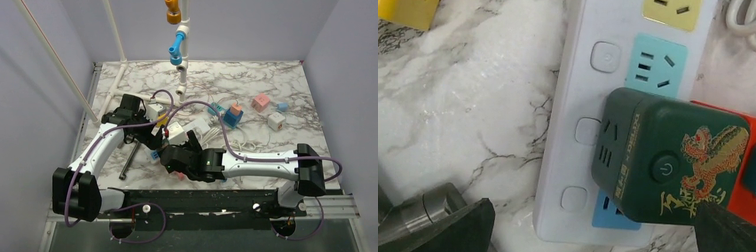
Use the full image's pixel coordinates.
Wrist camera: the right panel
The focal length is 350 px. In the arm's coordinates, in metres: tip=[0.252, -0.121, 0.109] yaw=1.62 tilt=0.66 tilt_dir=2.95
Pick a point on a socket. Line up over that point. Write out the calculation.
Socket: pixel (590, 81)
Where the gripper would land: (581, 175)
Error right in the picture ≈ 0.006 m
Error up in the picture ≈ 0.054 m
Picture right, in the arm's axes = (cos(yaw), sin(yaw)) = (cos(1.62), sin(1.62)) = (-0.049, 0.999)
Picture up, in the arm's axes = (-sin(yaw), cos(yaw)) = (-0.999, -0.049)
Move = error right × picture right + error up × picture up = 0.006 × (-0.049, 0.999) + 0.054 × (-0.999, -0.049) = (-0.054, 0.003) m
New position = tip + move = (0.252, -0.121) + (-0.054, 0.003) = (0.198, -0.118) m
Length of the move = √((-0.054)² + 0.003²) = 0.054 m
Lined up to begin with (within 0.02 m)? 0.054 ≥ 0.02, so no
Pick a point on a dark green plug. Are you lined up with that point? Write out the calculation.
Dark green plug: pixel (675, 163)
Where the gripper would land: (581, 175)
Error right in the picture ≈ 0.034 m
Error up in the picture ≈ 0.019 m
Picture right, in the arm's axes = (cos(yaw), sin(yaw)) = (cos(1.62), sin(1.62)) = (-0.049, 0.999)
Picture up, in the arm's axes = (-sin(yaw), cos(yaw)) = (-0.999, -0.049)
Move = error right × picture right + error up × picture up = 0.034 × (-0.049, 0.999) + 0.019 × (-0.999, -0.049) = (-0.021, 0.033) m
New position = tip + move = (0.252, -0.121) + (-0.021, 0.033) = (0.231, -0.088) m
Length of the move = √((-0.021)² + 0.033²) = 0.039 m
Lined up (within 0.02 m)? 0.039 ≥ 0.02, so no
